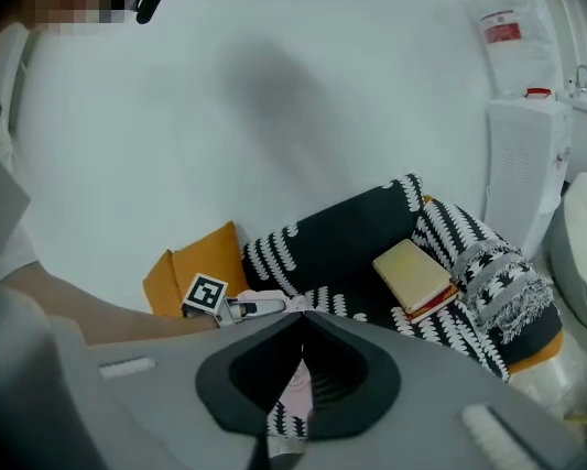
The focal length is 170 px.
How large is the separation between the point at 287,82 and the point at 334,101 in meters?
0.18

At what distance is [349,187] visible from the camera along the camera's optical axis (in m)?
0.65

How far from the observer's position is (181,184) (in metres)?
0.68

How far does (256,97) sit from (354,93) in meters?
0.36

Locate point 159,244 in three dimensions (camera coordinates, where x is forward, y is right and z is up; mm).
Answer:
(846, -798, -58)

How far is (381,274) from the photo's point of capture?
24.07 inches

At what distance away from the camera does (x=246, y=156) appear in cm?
61.7

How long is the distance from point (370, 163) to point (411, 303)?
54.7 cm

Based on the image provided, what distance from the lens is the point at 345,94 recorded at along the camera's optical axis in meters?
0.48

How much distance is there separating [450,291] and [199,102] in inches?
45.61

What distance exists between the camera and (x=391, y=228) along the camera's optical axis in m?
0.64

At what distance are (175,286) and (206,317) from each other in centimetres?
75.5

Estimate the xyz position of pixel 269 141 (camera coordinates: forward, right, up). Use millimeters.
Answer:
(586, -96, 358)

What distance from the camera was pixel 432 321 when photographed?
41.2 cm

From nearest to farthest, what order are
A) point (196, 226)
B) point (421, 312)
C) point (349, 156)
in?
point (421, 312)
point (349, 156)
point (196, 226)

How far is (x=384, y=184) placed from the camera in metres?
0.62

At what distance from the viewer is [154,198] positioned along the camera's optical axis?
0.71m

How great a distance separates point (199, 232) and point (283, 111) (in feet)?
2.19

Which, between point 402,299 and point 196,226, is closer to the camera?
point 402,299

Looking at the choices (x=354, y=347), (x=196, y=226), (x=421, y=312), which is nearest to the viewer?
(x=354, y=347)

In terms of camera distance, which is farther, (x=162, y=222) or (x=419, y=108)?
(x=162, y=222)

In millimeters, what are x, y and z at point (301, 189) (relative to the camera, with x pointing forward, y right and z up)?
(665, 30, 185)

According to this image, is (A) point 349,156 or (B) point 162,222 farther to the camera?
(B) point 162,222
